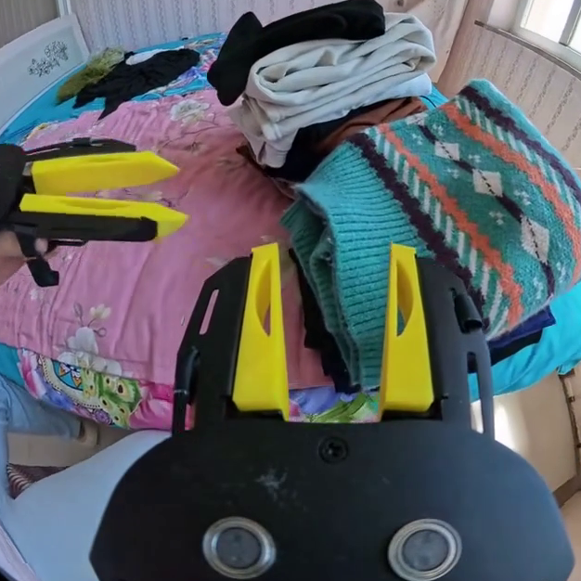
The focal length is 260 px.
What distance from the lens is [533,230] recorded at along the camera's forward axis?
0.190 meters

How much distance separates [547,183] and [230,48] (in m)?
0.518

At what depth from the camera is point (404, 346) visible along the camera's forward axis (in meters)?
0.070

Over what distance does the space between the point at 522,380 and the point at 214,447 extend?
0.557 m

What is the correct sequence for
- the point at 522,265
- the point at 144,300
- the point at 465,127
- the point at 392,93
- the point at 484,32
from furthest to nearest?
the point at 484,32 → the point at 144,300 → the point at 392,93 → the point at 465,127 → the point at 522,265

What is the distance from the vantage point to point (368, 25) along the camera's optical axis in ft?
0.695

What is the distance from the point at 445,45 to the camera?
114.0 cm

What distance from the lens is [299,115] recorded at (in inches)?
13.46

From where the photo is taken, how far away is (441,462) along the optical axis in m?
0.043

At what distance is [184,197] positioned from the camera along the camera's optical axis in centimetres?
60.1

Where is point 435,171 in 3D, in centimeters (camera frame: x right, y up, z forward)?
(18.3, 14.8, 27.1)

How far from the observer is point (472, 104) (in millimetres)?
248

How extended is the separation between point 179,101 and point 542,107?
1790 millimetres

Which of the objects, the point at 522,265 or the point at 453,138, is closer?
the point at 522,265

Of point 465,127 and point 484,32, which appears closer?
point 465,127

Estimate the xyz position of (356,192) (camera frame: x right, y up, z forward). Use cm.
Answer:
(8.0, 11.9, 29.6)

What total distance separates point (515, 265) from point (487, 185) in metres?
0.106

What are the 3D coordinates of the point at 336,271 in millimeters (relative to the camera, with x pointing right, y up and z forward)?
(47, 19, 268)

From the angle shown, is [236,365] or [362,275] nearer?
[236,365]

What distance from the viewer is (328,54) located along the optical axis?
0.261 m

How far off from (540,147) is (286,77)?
0.357 m

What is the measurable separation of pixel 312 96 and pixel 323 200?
6.97 inches

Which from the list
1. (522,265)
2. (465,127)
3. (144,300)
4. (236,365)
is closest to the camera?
(236,365)
